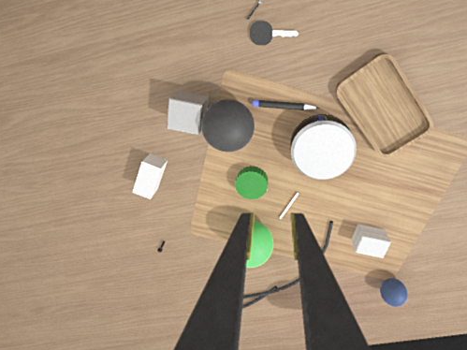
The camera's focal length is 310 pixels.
The off-center distance of the ball located at (227, 125) from the gripper centerline is 5.2 centimetres left.
Straight-line range from the fingertips to the block located at (186, 111): 24.7 centimetres.
From the end effector fingertips to the tray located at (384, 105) it is 29.3 centimetres.
Relative to the gripper's fingertips, the bolt located at (254, 9) is positioned 2.2 centimetres left, 11.2 centimetres up and 25.4 centimetres forward.
In the gripper's forward direction, the gap from the tips to pixel (409, 250) measures 26.4 centimetres.
Depth aside, aligning with the key needs a move of 0.8 centimetres left and 8.6 centimetres up.
Comparing distances from the fingertips to pixel (401, 284) and to the pen, the shorter one belongs to the pen.
With respect to the fingers, the can is located on the right.
